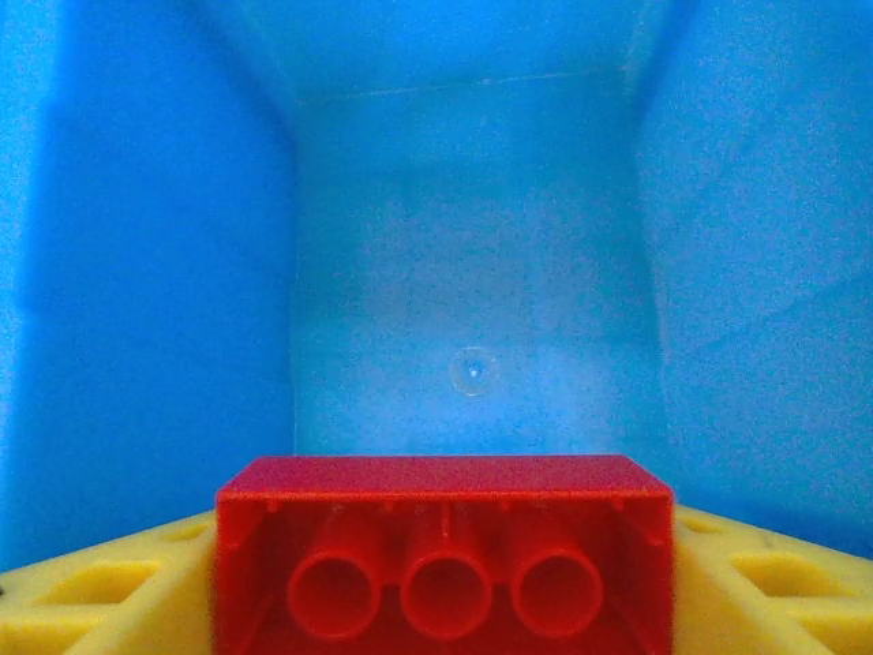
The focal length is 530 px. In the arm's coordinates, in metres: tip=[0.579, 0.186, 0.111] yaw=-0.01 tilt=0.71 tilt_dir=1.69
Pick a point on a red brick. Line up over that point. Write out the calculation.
Red brick: pixel (444, 524)
Spot straight below the gripper: (444, 529)
Error right in the picture ≈ 0.003 m
Error up in the picture ≈ 0.003 m
Picture right, in the arm's axes = (cos(yaw), sin(yaw)) = (cos(-0.01), sin(-0.01)) = (1.000, -0.010)
Picture up, in the arm's axes = (-sin(yaw), cos(yaw)) = (0.010, 1.000)
Move = error right · picture right + error up · picture up = 0.003 · (1.000, -0.010) + 0.003 · (0.010, 1.000) = (0.003, 0.003) m
New position = tip + move = (0.579, 0.186) + (0.003, 0.003) = (0.582, 0.189) m
Distance to move = √(0.003² + 0.003²) = 0.004 m
Lined up before the move (within 0.02 m)? 0.004 < 0.02, so yes
